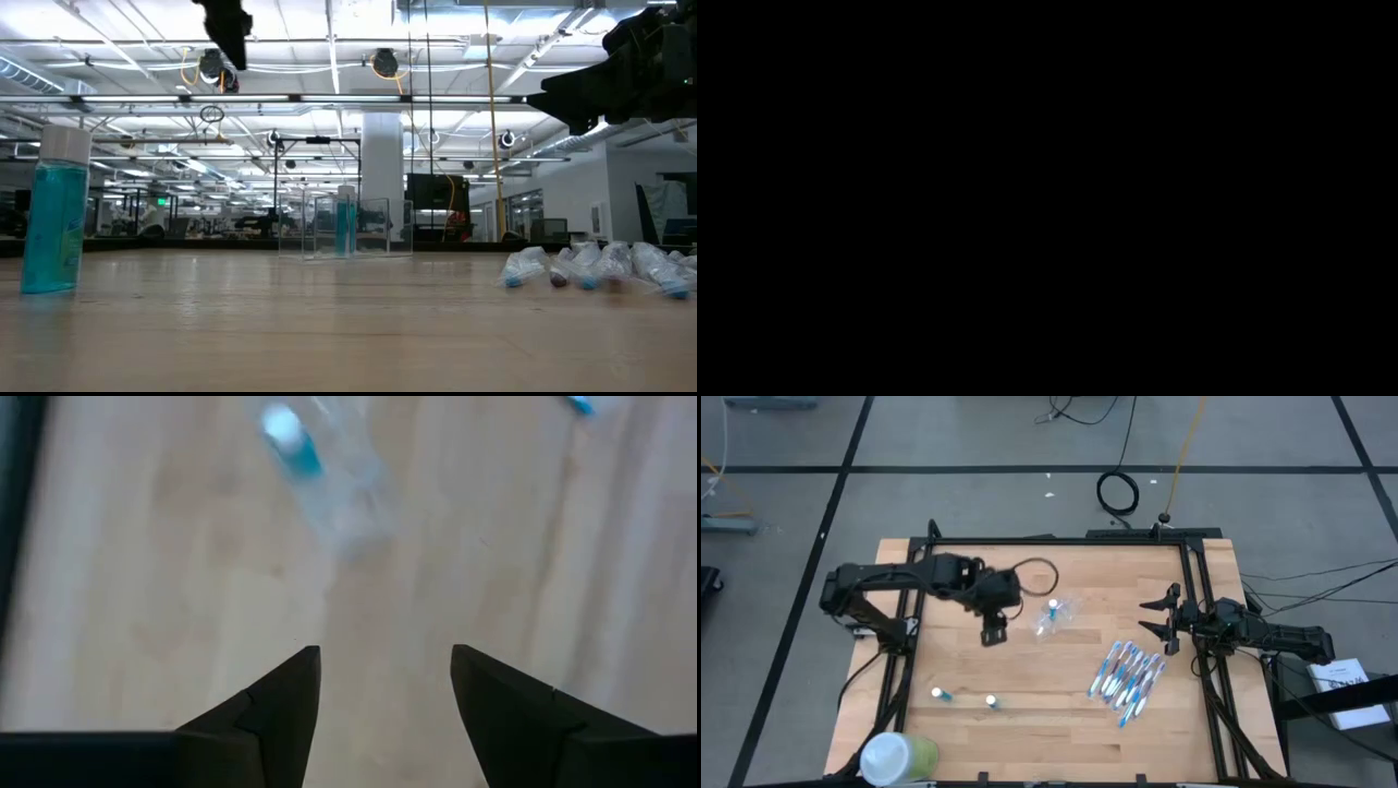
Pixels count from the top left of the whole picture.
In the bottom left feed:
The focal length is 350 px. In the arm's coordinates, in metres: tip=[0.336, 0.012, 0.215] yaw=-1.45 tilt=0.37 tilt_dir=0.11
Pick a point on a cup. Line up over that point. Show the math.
Cup: pixel (346, 489)
Spot straight below the gripper: (362, 621)
Error right in the picture: about -0.014 m
Error up in the picture: about 0.122 m
Picture right, in the arm's axes = (cos(yaw), sin(yaw)) = (cos(-1.45), sin(-1.45)) = (0.121, -0.993)
Picture up, in the arm's axes = (-sin(yaw), cos(yaw)) = (0.993, 0.121)
Move = error right * picture right + error up * picture up = -0.014 * (0.121, -0.993) + 0.122 * (0.993, 0.121) = (0.119, 0.029) m
Goal = tip + move = (0.336, 0.012) + (0.119, 0.029) = (0.455, 0.041) m
Length of the move = sqrt(0.119^2 + 0.029^2) = 0.122 m
Lined up before the move (within 0.02 m)? 0.122 >= 0.02, so no
